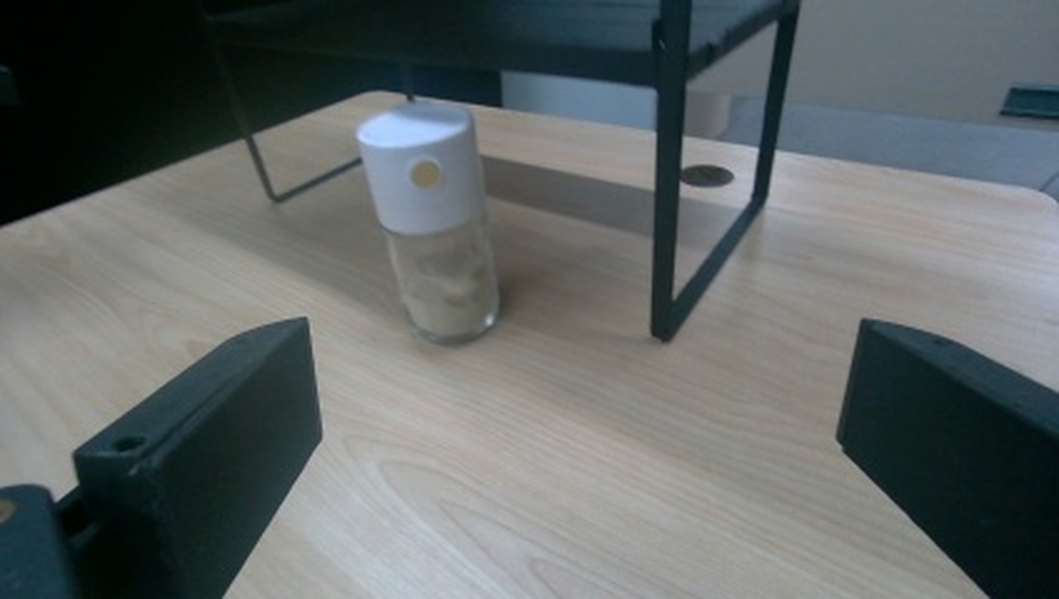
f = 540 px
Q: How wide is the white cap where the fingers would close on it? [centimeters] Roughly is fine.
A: Just about 7 cm.
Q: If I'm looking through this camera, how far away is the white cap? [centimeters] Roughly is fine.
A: Maybe 34 cm.
